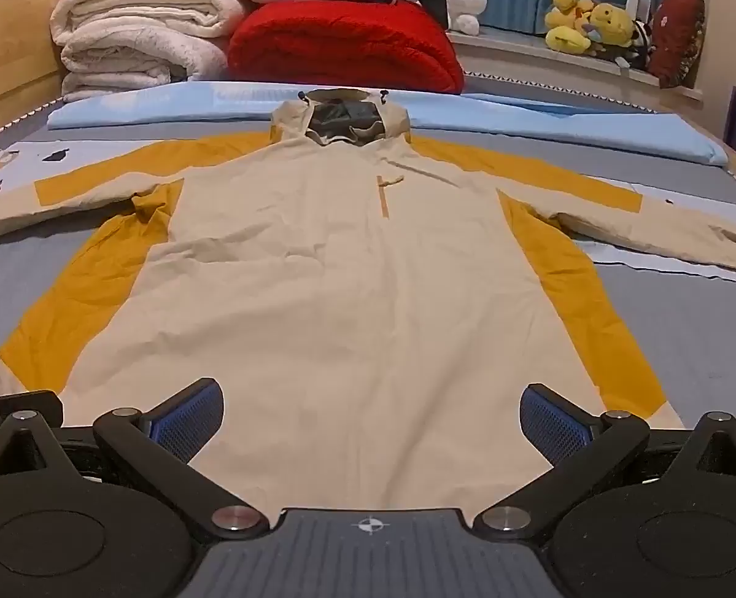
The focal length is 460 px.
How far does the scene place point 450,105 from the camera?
0.960 meters

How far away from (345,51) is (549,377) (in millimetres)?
872

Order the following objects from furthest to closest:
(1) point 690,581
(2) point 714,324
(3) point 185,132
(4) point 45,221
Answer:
(3) point 185,132
(4) point 45,221
(2) point 714,324
(1) point 690,581

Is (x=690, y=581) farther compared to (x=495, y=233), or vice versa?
(x=495, y=233)

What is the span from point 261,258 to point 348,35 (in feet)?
2.280

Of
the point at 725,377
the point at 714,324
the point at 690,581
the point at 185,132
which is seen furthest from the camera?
the point at 185,132

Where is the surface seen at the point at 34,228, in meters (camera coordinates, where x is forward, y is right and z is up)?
(0.531, -0.483, 0.095)

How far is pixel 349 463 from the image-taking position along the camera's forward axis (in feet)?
0.960

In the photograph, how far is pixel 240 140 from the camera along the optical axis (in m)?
0.756

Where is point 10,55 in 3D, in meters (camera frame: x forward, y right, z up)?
(0.846, -0.997, 0.653)

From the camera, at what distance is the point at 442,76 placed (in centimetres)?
96.1

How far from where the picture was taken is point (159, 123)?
0.902m

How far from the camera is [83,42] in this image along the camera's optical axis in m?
0.941

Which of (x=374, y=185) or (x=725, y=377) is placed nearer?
(x=725, y=377)

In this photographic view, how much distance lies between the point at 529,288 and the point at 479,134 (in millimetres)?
553

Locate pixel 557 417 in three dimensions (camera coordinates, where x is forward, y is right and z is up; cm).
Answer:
(10.2, 4.6, -2.9)

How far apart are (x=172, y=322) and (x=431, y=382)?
22.9 centimetres

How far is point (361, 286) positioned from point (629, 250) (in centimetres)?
38.8

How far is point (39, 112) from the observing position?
3.312 feet

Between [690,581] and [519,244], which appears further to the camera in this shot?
[519,244]

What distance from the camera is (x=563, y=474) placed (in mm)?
68

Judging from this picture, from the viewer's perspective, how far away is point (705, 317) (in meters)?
0.439

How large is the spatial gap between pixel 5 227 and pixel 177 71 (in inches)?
26.07
